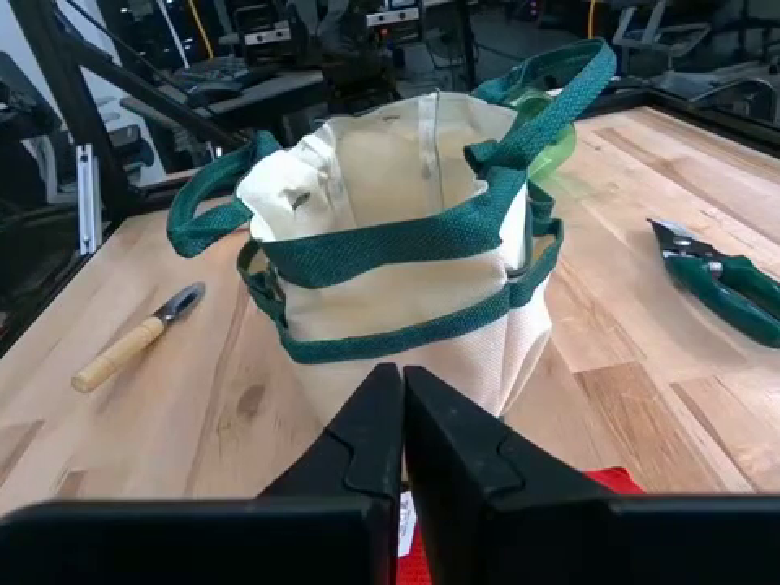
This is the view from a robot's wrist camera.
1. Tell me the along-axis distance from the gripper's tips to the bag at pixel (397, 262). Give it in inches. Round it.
4 in
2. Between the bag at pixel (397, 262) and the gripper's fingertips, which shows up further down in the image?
the gripper's fingertips
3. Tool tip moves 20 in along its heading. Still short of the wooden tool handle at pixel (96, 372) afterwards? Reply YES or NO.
NO
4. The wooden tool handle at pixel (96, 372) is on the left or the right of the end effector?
left
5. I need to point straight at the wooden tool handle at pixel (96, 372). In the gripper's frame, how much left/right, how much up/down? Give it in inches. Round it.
8 in to the left / 5 in down
